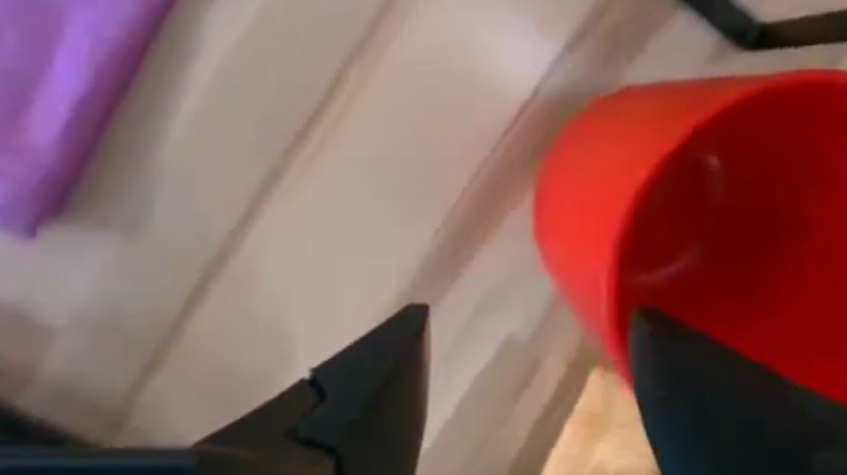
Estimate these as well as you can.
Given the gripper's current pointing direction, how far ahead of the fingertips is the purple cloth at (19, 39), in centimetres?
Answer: 8.4 cm
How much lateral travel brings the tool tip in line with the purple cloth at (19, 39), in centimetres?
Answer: 14.6 cm to the left
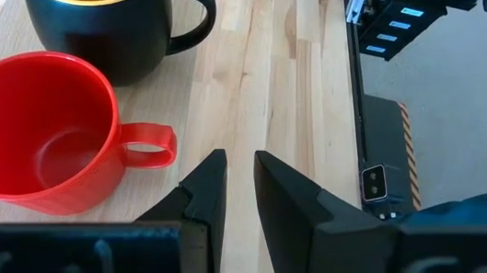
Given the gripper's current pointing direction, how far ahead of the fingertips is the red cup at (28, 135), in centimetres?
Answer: 9.9 cm
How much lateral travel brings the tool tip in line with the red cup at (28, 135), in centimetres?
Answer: 14.6 cm to the left
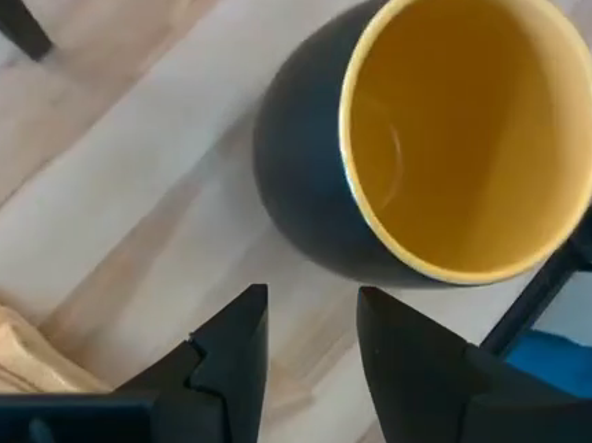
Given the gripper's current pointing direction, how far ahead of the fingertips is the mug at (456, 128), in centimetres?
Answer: 8.2 cm
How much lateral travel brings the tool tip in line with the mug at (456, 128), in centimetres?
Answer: 6.2 cm to the right
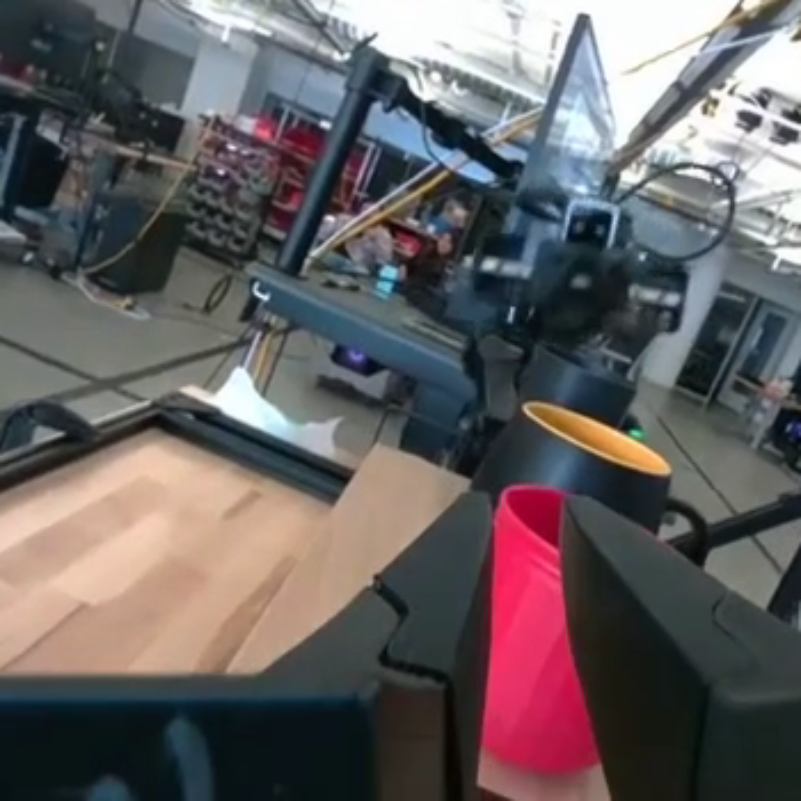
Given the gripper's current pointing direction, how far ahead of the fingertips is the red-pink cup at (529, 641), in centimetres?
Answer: 12.7 cm
